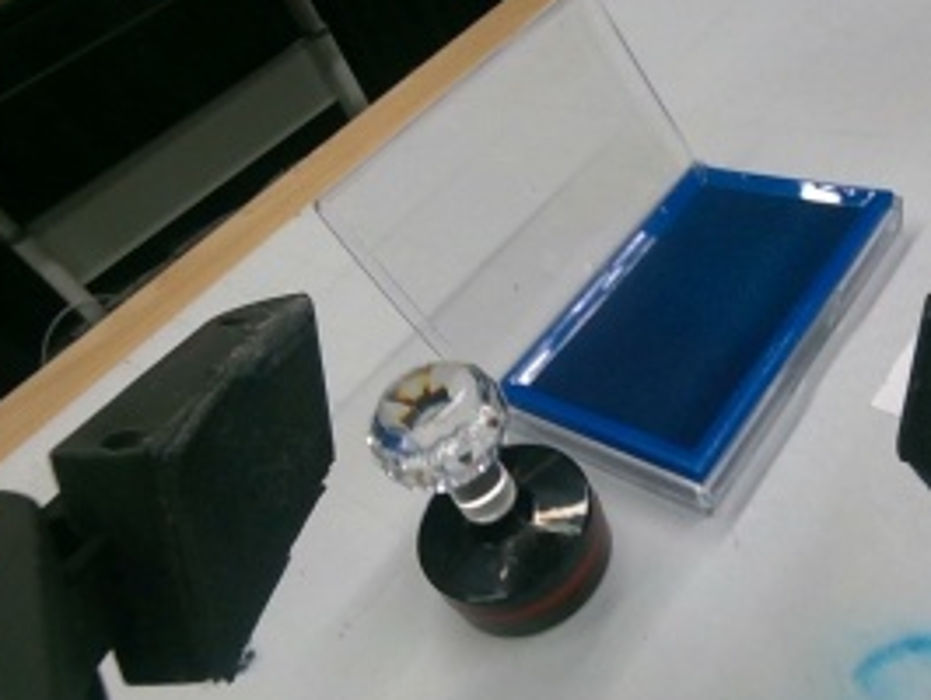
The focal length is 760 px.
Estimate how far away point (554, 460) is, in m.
0.219
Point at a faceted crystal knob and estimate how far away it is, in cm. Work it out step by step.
Position in the image: (439, 414)
Endpoints: (382, 395), (500, 457)
Span in the image = √((500 − 382)² + (457 − 395)²) = 133 px
Actual span ≈ 3.2 cm
Depth = focal length × actual span ÷ span in the image = 760 × 3.2 ÷ 133 = 18.3 cm
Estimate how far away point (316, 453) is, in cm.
9.9
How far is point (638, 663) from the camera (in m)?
0.197
